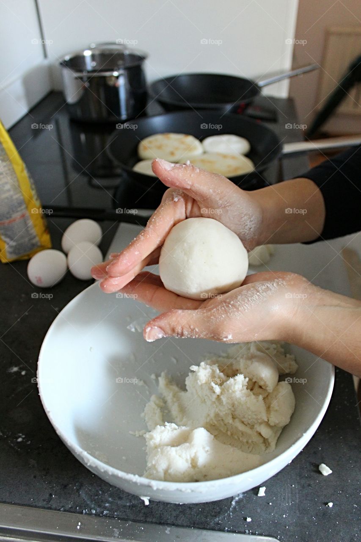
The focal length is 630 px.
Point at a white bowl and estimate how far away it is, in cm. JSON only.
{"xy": [120, 403], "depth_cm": 63.8}
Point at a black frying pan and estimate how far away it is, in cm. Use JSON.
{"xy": [196, 128], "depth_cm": 108.5}
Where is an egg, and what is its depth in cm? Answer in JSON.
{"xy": [81, 233], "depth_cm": 82.6}
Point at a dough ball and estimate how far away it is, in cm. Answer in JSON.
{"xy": [202, 259], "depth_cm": 63.6}
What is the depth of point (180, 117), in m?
1.076
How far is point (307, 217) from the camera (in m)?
0.758
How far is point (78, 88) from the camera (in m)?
1.082
